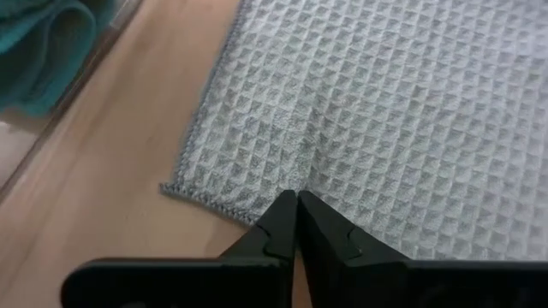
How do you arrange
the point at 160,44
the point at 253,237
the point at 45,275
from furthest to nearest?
the point at 160,44 > the point at 45,275 > the point at 253,237

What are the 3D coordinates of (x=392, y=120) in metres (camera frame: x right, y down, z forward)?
(0.053, -0.016, 0.125)

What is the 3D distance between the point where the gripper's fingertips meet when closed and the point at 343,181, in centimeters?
2.2

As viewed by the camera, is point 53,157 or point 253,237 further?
point 53,157

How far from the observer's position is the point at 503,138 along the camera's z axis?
0.408 ft

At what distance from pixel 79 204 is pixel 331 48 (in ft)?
0.430

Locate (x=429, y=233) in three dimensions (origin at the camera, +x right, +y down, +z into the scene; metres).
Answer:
(0.064, 0.032, 0.114)

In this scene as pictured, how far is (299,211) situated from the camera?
8.8cm

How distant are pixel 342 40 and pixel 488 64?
0.232 feet

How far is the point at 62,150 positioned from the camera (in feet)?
0.389

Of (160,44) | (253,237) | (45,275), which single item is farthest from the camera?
(160,44)

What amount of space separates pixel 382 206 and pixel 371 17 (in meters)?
0.092

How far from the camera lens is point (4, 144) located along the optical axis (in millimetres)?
119

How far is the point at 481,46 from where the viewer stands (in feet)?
0.437

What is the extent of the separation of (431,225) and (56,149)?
16.4 cm

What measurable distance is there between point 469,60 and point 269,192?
0.377ft

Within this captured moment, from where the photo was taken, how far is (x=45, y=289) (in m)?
0.107

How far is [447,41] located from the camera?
134 millimetres

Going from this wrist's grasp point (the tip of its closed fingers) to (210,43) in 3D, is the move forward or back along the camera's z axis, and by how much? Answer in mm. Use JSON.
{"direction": "forward", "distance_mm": 22}

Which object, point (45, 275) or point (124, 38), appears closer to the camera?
point (45, 275)

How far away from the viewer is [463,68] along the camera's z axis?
131 millimetres

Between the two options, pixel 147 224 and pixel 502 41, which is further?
pixel 502 41

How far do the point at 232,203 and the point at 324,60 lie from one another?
78 mm

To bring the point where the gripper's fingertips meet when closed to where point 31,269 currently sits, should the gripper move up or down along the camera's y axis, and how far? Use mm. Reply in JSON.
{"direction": "down", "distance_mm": 25}

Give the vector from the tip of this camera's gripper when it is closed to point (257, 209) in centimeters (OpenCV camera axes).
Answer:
(-1.8, 0.3, 0.5)

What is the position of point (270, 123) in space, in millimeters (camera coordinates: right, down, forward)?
(-3, -15, 122)

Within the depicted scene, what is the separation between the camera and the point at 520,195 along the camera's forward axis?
0.389ft
